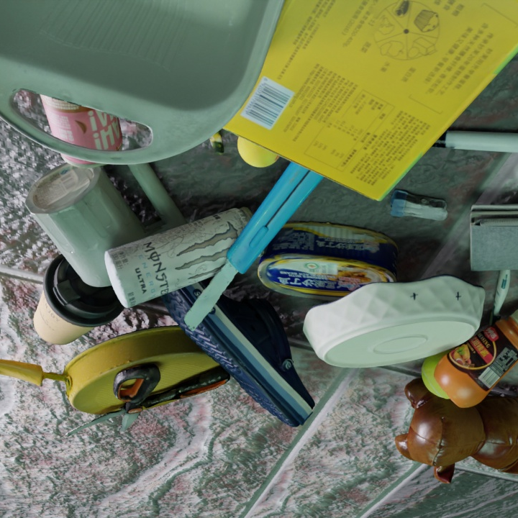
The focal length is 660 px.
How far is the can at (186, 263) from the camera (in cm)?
64.8
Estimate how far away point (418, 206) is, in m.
0.637
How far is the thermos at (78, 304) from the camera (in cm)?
76.5
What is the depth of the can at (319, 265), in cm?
70.2
